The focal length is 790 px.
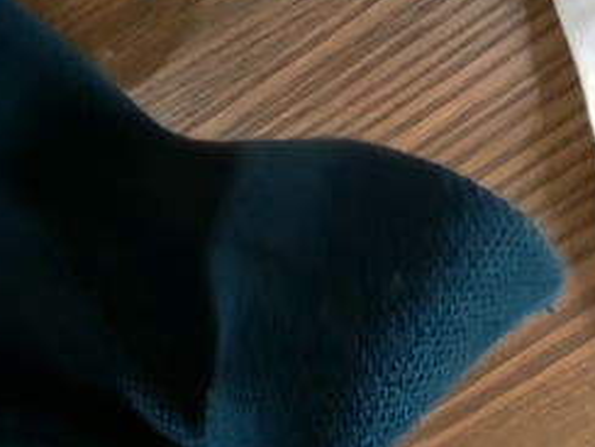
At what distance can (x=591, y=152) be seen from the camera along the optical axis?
210 mm

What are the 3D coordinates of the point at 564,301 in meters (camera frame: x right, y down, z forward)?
(0.083, 0.024, 0.242)

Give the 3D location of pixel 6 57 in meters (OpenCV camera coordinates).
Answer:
(-0.060, -0.034, 0.166)

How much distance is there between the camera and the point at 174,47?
0.569 ft

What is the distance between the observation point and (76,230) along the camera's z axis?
17.0cm

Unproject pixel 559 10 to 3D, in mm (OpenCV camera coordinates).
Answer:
(60, -49, 175)

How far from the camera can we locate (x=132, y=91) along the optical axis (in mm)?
177

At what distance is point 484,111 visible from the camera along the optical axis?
196 millimetres

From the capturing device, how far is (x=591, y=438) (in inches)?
11.23

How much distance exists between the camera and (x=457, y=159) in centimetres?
20.3

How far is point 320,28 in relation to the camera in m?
0.176

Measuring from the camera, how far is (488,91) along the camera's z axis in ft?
0.634
